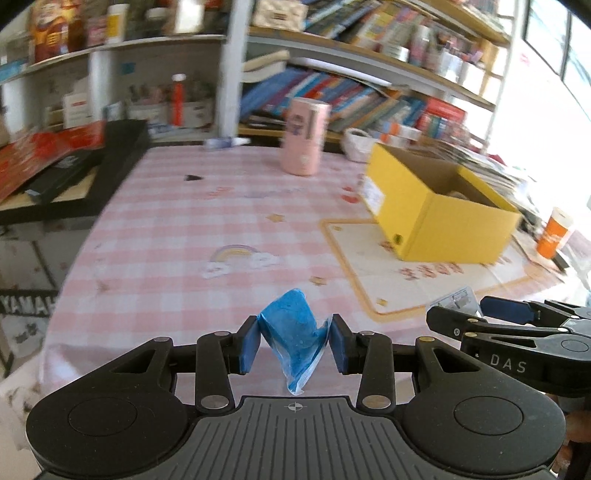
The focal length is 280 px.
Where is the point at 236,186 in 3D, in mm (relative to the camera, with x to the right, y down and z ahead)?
(-114, -128, 499)

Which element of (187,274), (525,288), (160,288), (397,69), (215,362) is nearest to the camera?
(215,362)

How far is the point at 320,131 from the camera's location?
1.732 feet

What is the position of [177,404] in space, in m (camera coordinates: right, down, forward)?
(-0.029, 0.037, 0.056)

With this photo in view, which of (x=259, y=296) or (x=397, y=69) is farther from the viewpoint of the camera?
(x=397, y=69)

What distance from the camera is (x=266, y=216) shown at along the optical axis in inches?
16.98

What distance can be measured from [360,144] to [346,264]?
47.9 cm

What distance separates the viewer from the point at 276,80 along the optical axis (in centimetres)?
67.2

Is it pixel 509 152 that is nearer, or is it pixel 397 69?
pixel 397 69

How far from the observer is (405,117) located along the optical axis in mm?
818

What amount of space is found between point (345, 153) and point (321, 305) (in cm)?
60.5

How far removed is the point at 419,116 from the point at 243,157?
0.650 metres

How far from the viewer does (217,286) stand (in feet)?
0.996

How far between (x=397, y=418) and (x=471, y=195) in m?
0.598

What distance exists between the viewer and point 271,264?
348 mm

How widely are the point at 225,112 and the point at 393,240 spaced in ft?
1.716

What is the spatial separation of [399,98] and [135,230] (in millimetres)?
869

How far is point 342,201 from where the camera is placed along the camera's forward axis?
1.700 ft

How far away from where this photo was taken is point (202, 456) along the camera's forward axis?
0.042m

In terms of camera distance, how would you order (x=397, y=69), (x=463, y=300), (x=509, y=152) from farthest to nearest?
(x=509, y=152) → (x=397, y=69) → (x=463, y=300)

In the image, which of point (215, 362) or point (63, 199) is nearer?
point (215, 362)

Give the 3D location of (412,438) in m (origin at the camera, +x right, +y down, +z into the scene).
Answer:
(0.025, 0.039, 0.046)

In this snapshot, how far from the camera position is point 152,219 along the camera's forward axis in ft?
1.248
